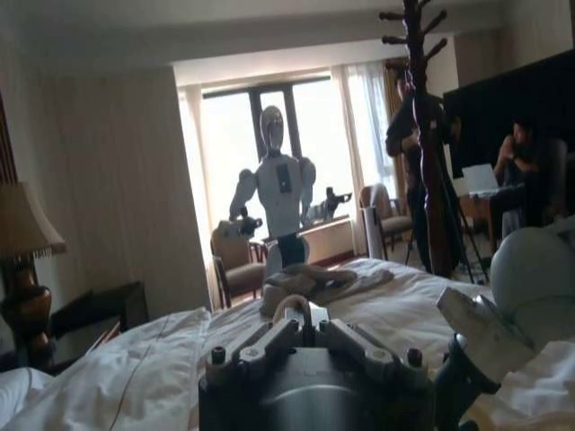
The depth of the spot at pixel <501, 111> minus the depth of the spot at pixel <164, 246> comes out to 0.55m.
Given the spot at pixel <329, 176> and the spot at pixel <220, 193>, the farther one from the lens is the spot at pixel <329, 176>.
The range offset of the spot at pixel <123, 241> beyond the spot at pixel <285, 239> is 1.13m.
The distance separating the spot at pixel <329, 176> and the spot at pixel <501, 111> is roughly 2.45m.
Judging by eye, the spot at pixel <128, 302> is 2.42m from the camera.
